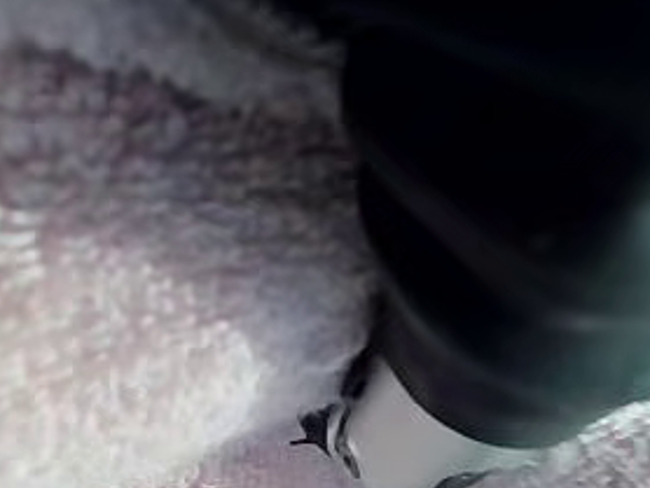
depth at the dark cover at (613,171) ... 61 mm
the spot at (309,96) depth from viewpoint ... 91 mm
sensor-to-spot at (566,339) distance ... 75 mm
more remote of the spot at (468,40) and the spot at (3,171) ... The spot at (3,171)
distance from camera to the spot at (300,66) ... 91 mm
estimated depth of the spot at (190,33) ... 91 mm
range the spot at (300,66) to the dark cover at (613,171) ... 43 mm
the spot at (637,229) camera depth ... 63 mm
